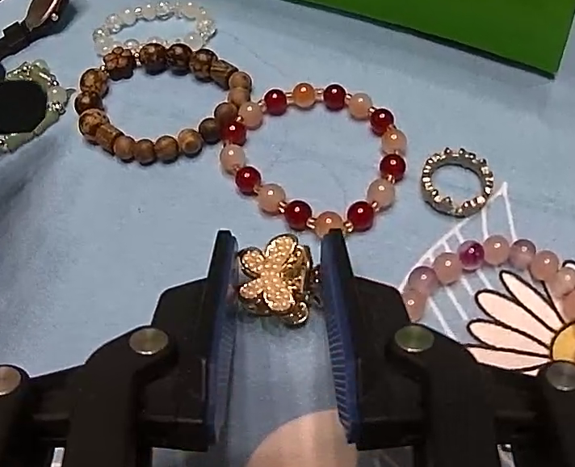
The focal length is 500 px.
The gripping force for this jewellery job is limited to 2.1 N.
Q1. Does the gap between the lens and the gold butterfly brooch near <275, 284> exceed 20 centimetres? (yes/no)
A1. no

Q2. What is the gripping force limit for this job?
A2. The gripping force limit is 2.1 N.

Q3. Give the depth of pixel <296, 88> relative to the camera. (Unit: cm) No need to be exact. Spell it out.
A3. seventeen centimetres

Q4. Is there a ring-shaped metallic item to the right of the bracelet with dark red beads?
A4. Yes, a silvery ring lies to the right of that bracelet.

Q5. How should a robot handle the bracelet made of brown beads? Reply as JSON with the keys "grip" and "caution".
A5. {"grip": "Pinch a few beads gently on one side of the loop and lift slowly.", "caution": "Avoid catching the neighbouring bracelets or pulling hard on the loop."}

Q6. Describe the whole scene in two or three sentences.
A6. Several pieces of jewellery, mostly beaded bracelets, are spread out on a light blue surface with a flower print. A black two-fingered gripper reaches in from the bottom, with a small gold ornament between its fingertips. Part of a green object is visible at the top right.

